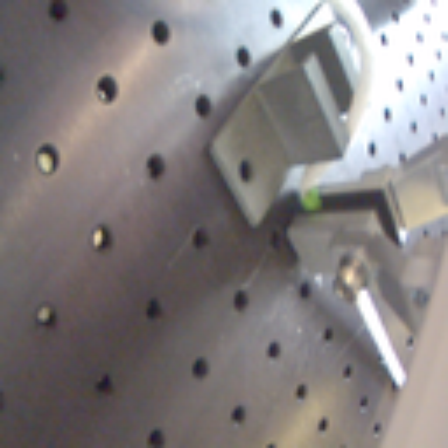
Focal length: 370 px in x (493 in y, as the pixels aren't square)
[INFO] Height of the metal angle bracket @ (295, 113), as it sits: 3 cm
